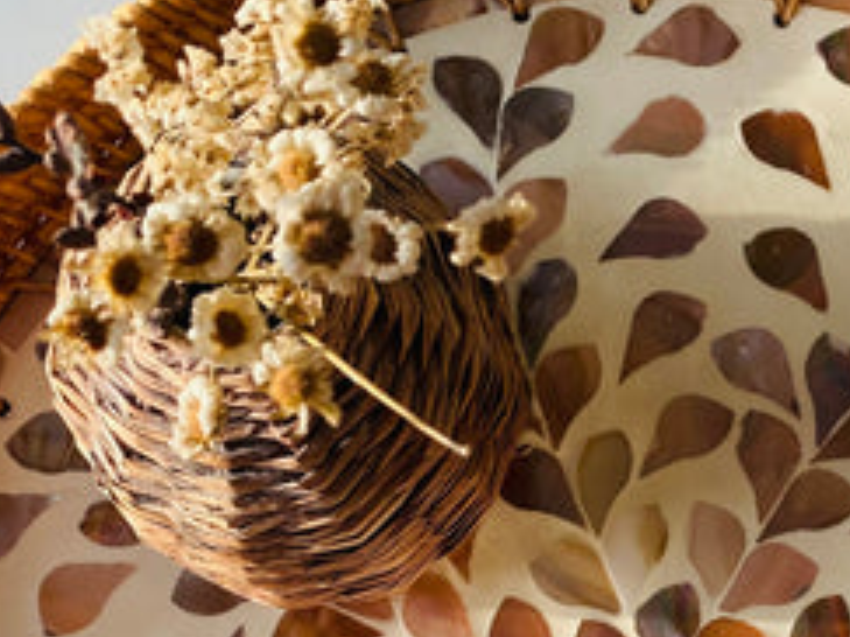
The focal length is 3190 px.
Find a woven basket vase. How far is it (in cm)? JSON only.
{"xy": [323, 467], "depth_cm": 60.9}
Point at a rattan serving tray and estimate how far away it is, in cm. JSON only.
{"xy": [743, 558], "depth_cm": 71.0}
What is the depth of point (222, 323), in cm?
56.5
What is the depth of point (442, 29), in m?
0.724
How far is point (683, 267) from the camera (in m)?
0.716
